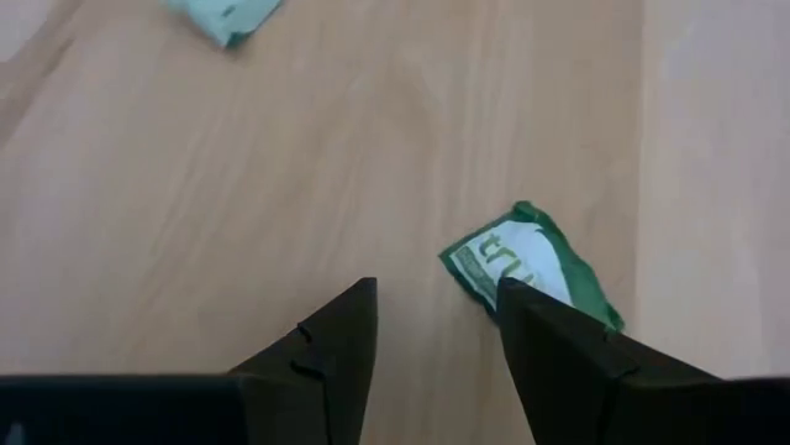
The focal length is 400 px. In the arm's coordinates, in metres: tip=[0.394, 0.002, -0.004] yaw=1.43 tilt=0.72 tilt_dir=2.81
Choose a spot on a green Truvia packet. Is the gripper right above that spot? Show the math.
Green Truvia packet: at (533, 263)
Going straight down, the gripper lands at: (430, 296)
Error right in the picture ≈ 0.029 m
Error up in the picture ≈ 0.009 m
Picture right, in the arm's axes = (cos(yaw), sin(yaw)) = (cos(1.43), sin(1.43)) = (0.140, 0.990)
Picture up, in the arm's axes = (-sin(yaw), cos(yaw)) = (-0.990, 0.140)
Move = error right * picture right + error up * picture up = 0.029 * (0.140, 0.990) + 0.009 * (-0.990, 0.140) = (-0.005, 0.030) m
Target = tip + move = (0.394, 0.002) + (-0.005, 0.030) = (0.389, 0.032) m
Length of the move = sqrt((-0.005)^2 + 0.030^2) = 0.030 m
Lined up (within 0.02 m)? 0.030 >= 0.02, so no
